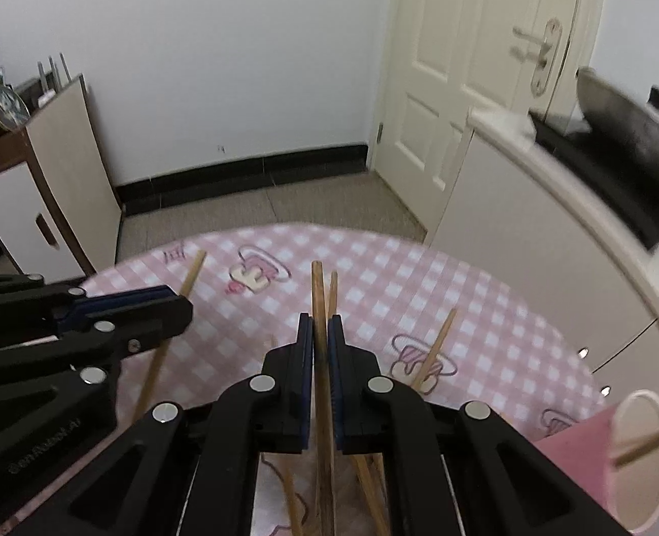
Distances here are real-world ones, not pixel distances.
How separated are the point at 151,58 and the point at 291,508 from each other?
1425 mm

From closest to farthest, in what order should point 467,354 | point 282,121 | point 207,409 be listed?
point 207,409 → point 467,354 → point 282,121

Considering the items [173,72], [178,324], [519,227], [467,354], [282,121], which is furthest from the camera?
[282,121]

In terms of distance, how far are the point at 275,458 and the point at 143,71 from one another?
4.593 ft

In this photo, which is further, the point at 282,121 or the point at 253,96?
the point at 282,121

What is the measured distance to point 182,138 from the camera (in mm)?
1243

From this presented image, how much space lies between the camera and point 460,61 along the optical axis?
34.37 inches

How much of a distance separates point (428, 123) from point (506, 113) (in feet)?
2.584

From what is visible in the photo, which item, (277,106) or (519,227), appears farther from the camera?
(277,106)

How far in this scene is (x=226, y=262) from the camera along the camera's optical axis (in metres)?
0.262

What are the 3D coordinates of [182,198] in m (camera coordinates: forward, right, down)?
(1.390, -0.717, -0.334)

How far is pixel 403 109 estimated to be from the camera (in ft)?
4.193

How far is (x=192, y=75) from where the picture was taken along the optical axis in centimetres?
104.1

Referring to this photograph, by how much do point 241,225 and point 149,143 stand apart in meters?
0.595

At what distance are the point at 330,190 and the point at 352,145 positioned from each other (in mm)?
321

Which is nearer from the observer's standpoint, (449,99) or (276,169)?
(449,99)

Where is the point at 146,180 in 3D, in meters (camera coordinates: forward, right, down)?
(1.305, -0.896, -0.417)

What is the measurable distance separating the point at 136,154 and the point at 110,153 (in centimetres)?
13.6

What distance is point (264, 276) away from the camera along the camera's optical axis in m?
0.256

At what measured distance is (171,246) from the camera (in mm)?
266

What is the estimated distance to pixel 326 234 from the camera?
29.6 cm

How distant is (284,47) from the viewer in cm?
109.5

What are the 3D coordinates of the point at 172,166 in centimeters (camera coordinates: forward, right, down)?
(132.2, -75.9, -48.3)
